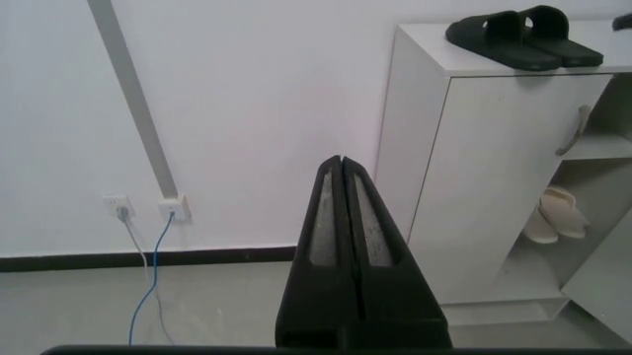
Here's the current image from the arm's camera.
Prompt: How far is the surface at (225, 240) from where the picture was taken? I need it in m. Digits only.
Response: 1.159

Prompt: Is the surface at (365, 131) less than 0.4 metres away from where the picture was taken? (Y/N)
Response: N.

Prompt: What's the camera's distance to the surface at (176, 314)? I need it in m. Digits only.
Response: 1.096

Prompt: Guess how far the surface at (86, 144) is from the lens. I need it in m. Digits only.
Response: 0.890

Prompt: I'm wondering how far the surface at (225, 240) is from the surface at (151, 164). I need it in m. Digits only.
Response: 0.386

Prompt: From this vantage point, how far off is the surface at (457, 156)? I need it in m. Digits only.
Response: 0.590

